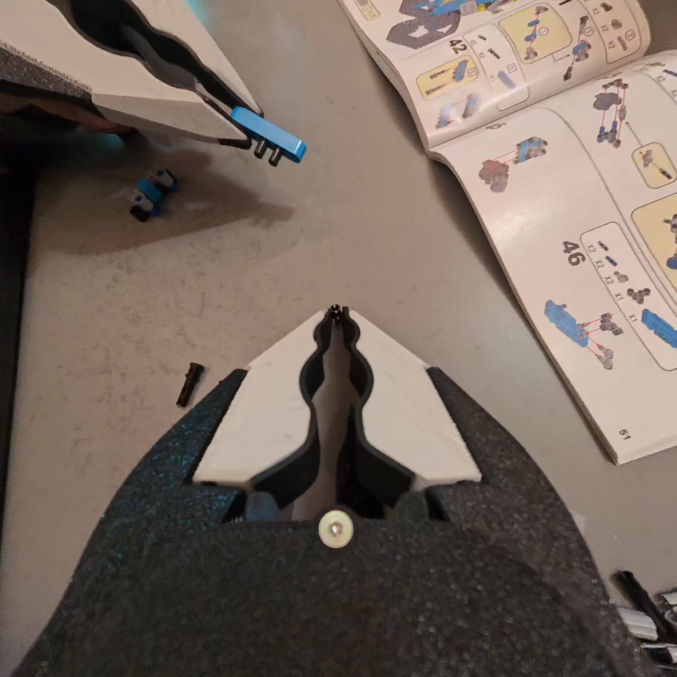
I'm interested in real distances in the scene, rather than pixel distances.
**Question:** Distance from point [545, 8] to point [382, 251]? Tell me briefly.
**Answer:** Best guess: 16.7 cm.

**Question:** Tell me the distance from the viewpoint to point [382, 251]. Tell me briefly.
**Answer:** Somewhere near 16.6 cm.

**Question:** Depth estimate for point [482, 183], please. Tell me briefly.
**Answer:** Somewhere near 15.0 cm.

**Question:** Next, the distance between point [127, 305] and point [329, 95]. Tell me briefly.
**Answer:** About 19.6 cm, straight-line.

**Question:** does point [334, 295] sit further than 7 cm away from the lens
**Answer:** Yes

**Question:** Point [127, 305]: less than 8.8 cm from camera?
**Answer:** No

